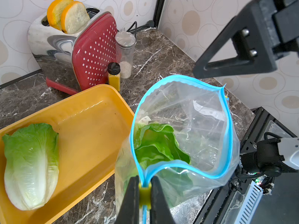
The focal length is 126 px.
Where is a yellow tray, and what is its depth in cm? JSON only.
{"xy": [90, 116], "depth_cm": 43.9}
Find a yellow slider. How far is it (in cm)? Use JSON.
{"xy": [144, 193], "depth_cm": 8.0}
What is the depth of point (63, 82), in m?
0.41
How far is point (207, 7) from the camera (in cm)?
57.3
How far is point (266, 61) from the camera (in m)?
0.13
